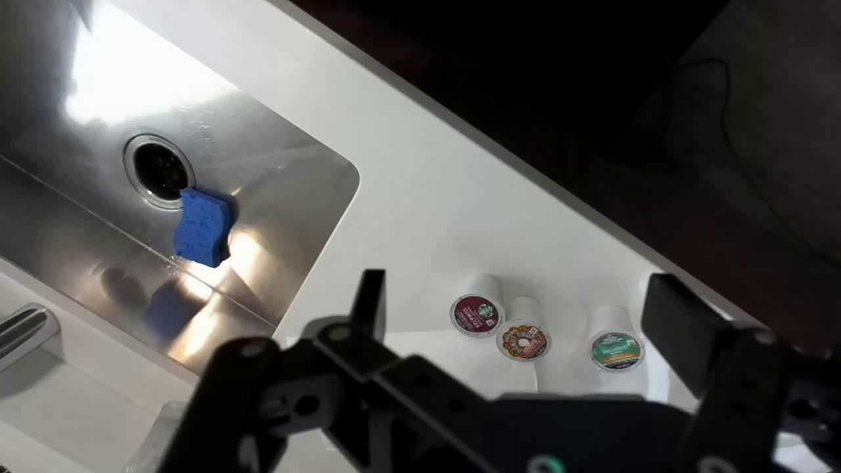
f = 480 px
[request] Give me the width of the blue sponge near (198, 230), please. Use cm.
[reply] About 7.8 cm across.
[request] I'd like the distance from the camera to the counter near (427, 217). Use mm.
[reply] 451 mm.
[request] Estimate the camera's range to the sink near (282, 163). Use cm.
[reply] 65.6 cm, roughly.
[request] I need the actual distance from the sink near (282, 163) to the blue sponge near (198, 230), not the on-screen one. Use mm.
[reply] They're about 181 mm apart.
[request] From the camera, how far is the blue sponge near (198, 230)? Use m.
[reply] 0.719 m or so.
